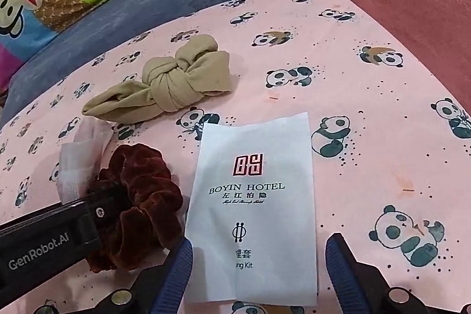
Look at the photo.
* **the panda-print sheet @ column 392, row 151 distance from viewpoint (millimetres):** 138
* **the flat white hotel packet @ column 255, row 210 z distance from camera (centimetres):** 13.2
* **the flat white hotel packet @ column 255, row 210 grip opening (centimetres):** 6.3
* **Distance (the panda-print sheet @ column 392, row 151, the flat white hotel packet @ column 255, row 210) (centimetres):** 7.9
